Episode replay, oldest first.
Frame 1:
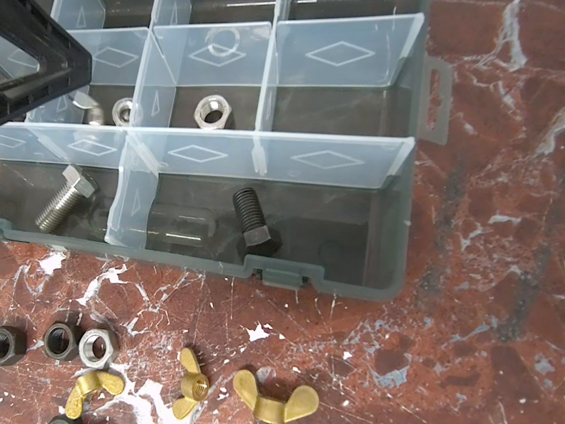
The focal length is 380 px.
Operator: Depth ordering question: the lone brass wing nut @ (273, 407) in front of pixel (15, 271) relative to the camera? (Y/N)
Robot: Y
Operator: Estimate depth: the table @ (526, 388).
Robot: ~228 millimeters
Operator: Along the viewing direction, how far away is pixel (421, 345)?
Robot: ~233 millimeters
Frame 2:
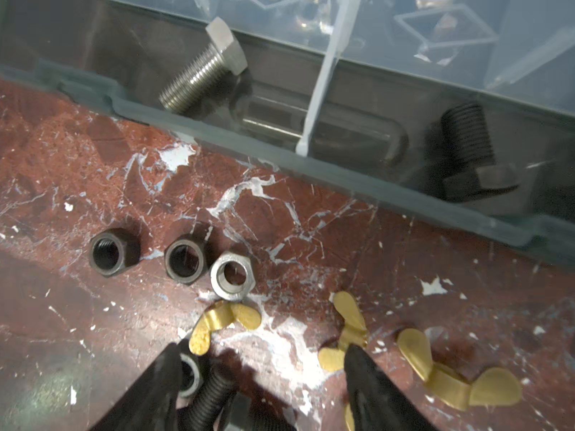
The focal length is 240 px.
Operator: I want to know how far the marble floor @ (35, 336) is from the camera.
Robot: ~140 millimeters
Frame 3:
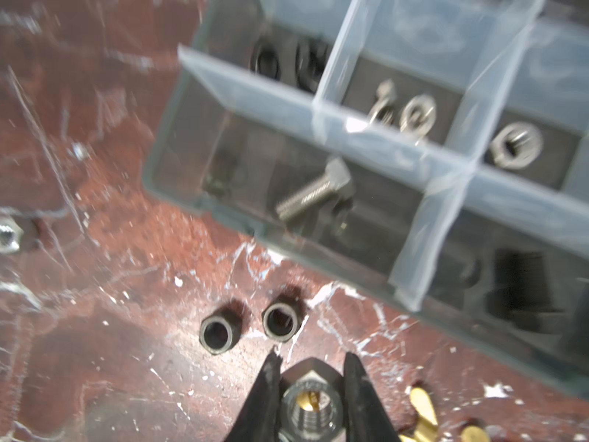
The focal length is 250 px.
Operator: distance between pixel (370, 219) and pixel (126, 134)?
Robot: ~189 millimeters
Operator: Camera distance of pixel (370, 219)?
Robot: ~162 millimeters
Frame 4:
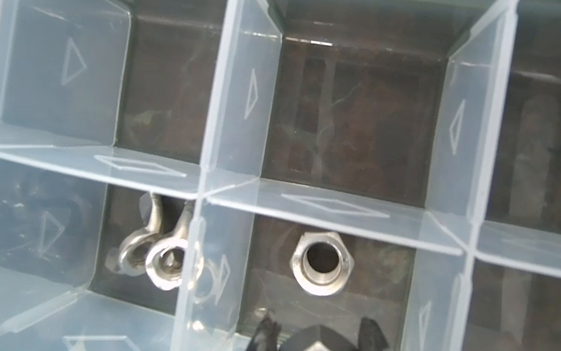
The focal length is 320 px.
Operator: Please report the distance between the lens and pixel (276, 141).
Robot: ~146 millimeters
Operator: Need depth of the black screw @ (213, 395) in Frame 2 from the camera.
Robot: ~123 millimeters
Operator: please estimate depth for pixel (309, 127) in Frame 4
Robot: ~142 millimeters
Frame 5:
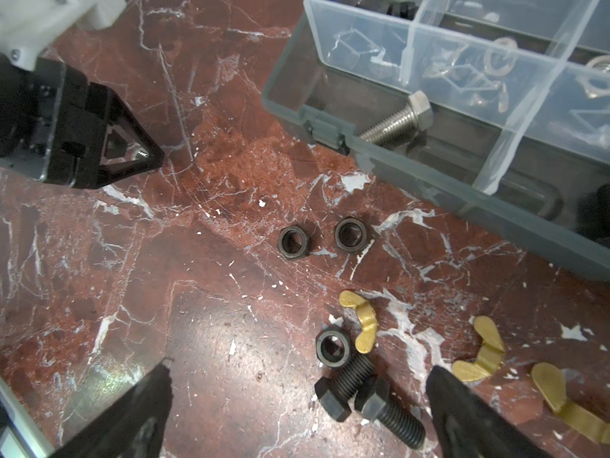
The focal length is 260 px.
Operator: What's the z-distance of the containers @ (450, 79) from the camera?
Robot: ~164 millimeters
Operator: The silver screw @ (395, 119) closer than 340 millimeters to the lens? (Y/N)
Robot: Y
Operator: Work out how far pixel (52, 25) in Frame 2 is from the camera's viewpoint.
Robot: ~114 millimeters
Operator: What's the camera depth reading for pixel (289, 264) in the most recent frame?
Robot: ~206 millimeters
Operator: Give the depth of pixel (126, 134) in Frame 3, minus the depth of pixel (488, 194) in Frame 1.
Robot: -62 millimeters
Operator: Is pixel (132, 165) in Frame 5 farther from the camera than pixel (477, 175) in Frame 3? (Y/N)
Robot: Y
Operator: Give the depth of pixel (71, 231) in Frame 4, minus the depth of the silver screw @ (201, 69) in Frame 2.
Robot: 28 millimeters
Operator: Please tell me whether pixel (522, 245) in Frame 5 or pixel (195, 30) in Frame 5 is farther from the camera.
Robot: Pixel (195, 30) in Frame 5
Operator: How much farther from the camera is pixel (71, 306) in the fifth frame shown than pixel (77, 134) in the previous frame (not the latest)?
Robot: 117 millimeters
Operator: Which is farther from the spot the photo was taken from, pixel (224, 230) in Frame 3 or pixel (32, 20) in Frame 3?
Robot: Pixel (32, 20) in Frame 3
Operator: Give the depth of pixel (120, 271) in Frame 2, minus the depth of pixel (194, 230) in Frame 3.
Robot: -53 millimeters
